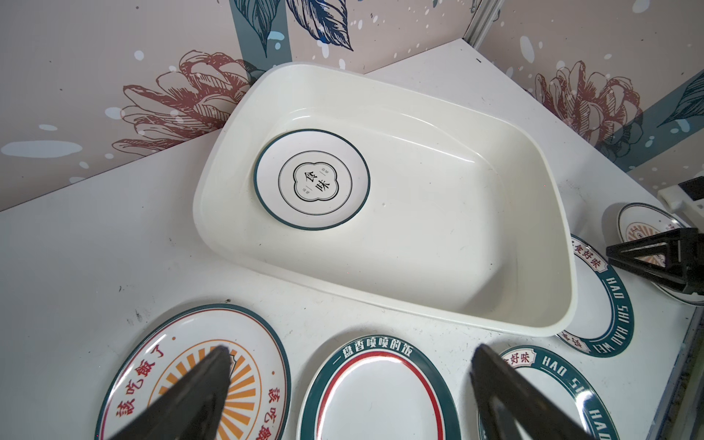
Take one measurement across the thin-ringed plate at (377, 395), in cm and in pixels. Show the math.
Physical span ≈ 16.2 cm
Opposite edges: (309, 387), (447, 387)
Span in pixels = 447 - 309 = 138 px
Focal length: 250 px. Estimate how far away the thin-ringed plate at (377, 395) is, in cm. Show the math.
Depth = focal length * physical span / span in pixels = 250 * 16.2 / 138 = 29.3 cm
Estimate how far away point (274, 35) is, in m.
0.400
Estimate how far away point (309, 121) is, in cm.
45.1
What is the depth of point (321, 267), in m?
0.345
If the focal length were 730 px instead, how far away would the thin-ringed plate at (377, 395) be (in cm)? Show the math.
Depth = focal length * physical span / span in pixels = 730 * 16.2 / 138 = 85.7 cm
